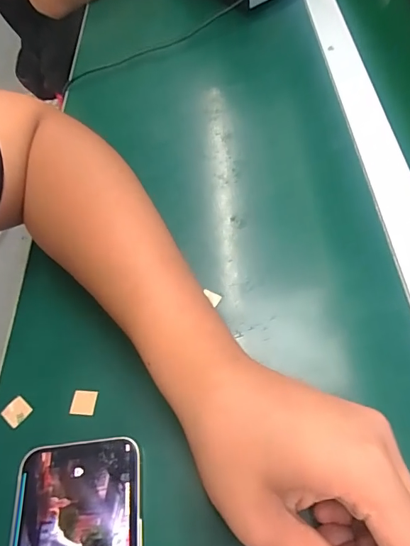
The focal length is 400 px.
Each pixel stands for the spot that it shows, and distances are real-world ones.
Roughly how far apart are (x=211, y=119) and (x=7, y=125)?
20.7 cm

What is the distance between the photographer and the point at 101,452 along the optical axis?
25.0 cm

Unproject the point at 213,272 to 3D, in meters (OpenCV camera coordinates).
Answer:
(0.008, -0.001, 0.321)

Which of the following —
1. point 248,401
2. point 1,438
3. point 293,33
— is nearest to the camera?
point 248,401

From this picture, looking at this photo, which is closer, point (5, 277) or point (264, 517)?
point (264, 517)

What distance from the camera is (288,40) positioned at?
51.2 cm

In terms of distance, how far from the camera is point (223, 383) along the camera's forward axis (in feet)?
0.639

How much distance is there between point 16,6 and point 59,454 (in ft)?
2.921

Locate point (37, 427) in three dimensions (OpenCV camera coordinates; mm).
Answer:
(-109, 100, 273)

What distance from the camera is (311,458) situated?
16.4cm

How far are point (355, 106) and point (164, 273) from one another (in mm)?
601

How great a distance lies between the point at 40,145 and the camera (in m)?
0.277

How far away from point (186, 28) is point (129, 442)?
18.41 inches

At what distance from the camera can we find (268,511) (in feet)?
0.554

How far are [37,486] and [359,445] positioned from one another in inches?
7.36

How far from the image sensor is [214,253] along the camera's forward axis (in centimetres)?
33.1

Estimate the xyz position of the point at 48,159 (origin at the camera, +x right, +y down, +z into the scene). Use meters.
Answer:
(-0.105, -0.077, 0.275)

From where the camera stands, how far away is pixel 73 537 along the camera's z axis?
230 millimetres

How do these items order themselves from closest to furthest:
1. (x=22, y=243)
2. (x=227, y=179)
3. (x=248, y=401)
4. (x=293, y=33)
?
1. (x=248, y=401)
2. (x=227, y=179)
3. (x=293, y=33)
4. (x=22, y=243)

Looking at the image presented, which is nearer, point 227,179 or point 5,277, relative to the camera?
point 227,179

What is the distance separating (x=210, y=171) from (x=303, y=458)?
274 mm

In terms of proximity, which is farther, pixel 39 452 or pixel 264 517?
pixel 39 452

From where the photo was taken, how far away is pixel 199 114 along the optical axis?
419 mm
